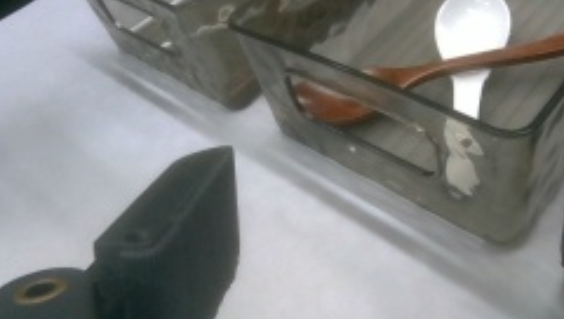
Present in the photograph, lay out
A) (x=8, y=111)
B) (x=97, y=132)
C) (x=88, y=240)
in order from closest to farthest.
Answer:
1. (x=88, y=240)
2. (x=97, y=132)
3. (x=8, y=111)

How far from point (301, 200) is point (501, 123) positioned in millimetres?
110

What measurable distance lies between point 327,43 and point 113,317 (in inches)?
9.82

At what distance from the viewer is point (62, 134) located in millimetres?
358

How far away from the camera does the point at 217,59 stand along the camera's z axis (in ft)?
0.966

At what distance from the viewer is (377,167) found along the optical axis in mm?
237

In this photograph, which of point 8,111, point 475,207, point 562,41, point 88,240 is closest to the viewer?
point 475,207

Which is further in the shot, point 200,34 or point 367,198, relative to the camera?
point 200,34

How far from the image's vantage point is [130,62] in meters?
0.392

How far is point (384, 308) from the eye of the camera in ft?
0.692

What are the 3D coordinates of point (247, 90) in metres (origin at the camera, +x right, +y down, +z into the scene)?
(-0.020, -0.043, 0.318)

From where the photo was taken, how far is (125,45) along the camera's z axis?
0.385 metres

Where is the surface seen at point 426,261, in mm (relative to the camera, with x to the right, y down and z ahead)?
(63, 45, 218)

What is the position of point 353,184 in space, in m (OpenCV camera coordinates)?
(0.037, 0.012, 0.257)

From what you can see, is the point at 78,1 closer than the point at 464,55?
No

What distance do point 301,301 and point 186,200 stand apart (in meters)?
0.159

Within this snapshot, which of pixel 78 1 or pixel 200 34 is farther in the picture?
pixel 78 1

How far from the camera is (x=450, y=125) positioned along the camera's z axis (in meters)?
0.170

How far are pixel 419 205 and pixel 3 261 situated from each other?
0.223m

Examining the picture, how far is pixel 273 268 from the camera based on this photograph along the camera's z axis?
0.241 meters

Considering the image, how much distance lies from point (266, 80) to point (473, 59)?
0.109 meters

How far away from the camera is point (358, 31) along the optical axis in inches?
12.37

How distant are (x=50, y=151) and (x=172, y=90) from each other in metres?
0.085
